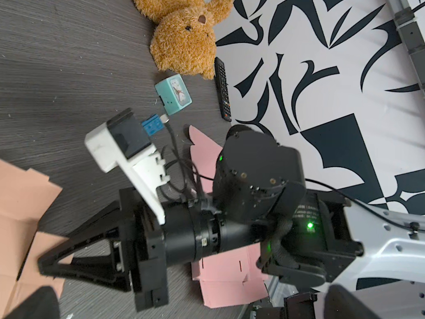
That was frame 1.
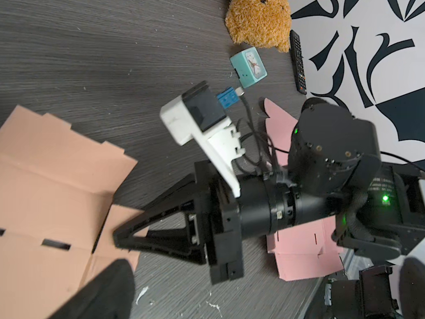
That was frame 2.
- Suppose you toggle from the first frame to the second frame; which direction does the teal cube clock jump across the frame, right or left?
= right
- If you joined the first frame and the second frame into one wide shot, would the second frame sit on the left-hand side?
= yes
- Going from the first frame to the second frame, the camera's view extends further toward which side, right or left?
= left
